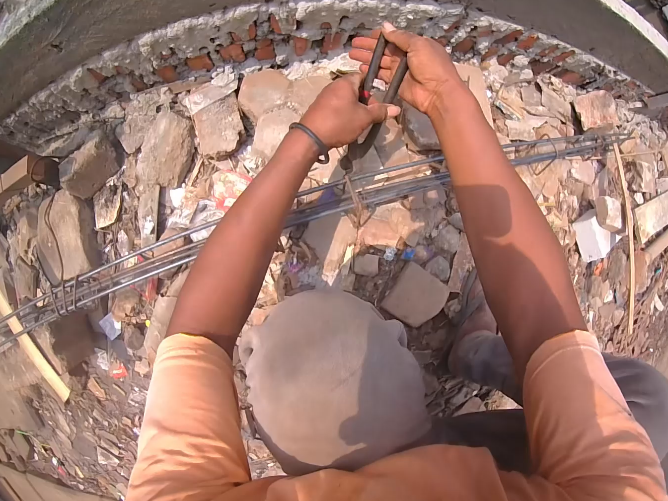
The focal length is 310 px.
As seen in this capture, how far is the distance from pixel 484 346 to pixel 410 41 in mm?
450

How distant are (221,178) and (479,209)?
0.458 meters

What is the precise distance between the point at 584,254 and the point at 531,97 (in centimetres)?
41.7

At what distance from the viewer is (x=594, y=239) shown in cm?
53.6

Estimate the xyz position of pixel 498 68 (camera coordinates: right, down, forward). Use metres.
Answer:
(0.371, -0.428, 0.537)

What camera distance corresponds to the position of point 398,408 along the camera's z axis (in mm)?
213

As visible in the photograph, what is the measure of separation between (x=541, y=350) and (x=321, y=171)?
45.4 centimetres

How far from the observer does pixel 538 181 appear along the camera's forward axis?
576 millimetres

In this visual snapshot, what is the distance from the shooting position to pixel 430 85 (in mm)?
277

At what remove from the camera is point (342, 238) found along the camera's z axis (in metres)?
0.547

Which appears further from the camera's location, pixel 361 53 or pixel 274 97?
pixel 274 97

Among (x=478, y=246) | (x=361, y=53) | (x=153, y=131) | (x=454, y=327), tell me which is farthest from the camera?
(x=454, y=327)

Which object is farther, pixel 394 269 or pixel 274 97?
pixel 394 269

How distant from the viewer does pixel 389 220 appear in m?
0.562

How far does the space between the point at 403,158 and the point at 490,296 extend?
1.125ft

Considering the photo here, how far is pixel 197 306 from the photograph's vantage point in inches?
10.28

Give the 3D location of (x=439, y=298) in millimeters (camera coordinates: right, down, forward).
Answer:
(203, 91, 557)

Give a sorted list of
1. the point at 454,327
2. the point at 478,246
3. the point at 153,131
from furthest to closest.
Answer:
the point at 454,327 → the point at 153,131 → the point at 478,246

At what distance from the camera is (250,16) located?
0.343 metres

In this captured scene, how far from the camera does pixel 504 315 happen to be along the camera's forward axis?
0.254 metres

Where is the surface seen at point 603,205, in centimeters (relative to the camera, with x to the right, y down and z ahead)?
(62.9, -11.6, 50.1)

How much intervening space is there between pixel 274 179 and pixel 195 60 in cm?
37.6
